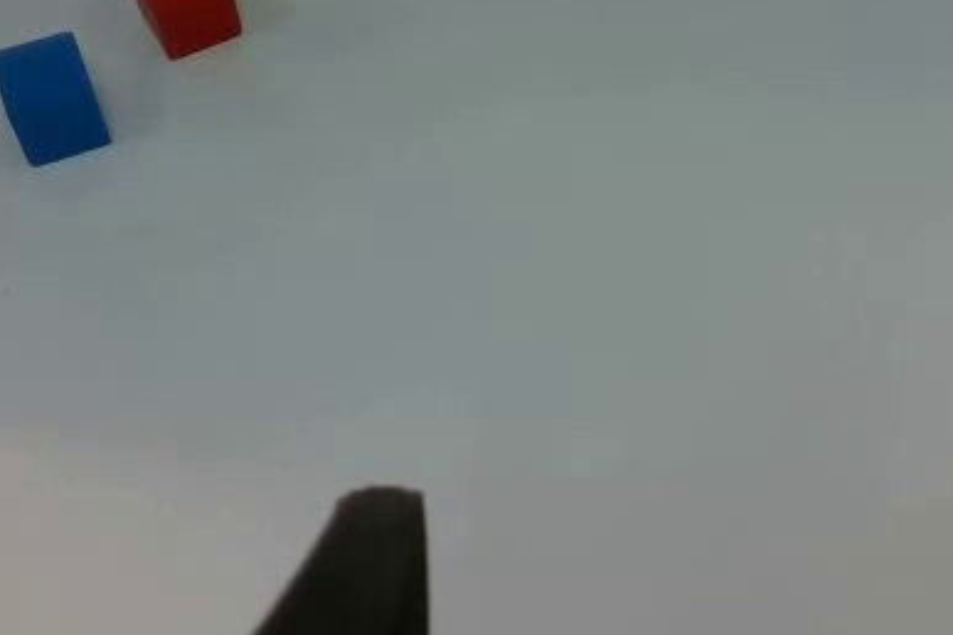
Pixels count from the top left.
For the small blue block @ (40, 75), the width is 28 mm.
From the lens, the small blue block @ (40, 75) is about 500 mm away.
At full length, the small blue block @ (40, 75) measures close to 40 mm.
